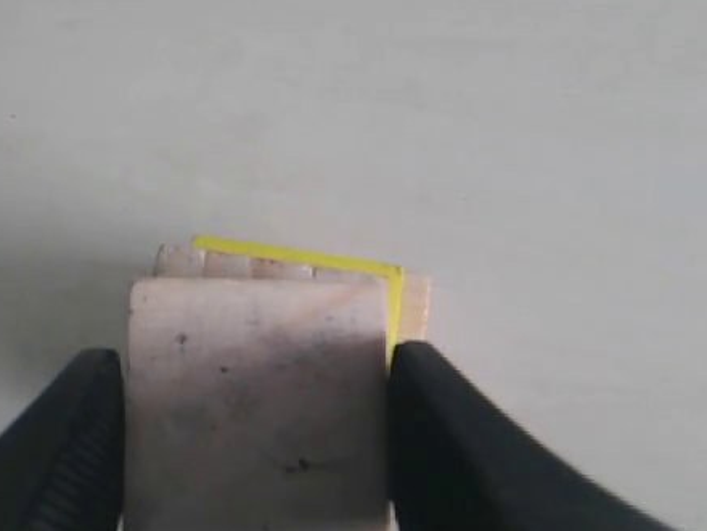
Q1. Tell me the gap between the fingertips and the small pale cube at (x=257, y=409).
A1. 4 millimetres

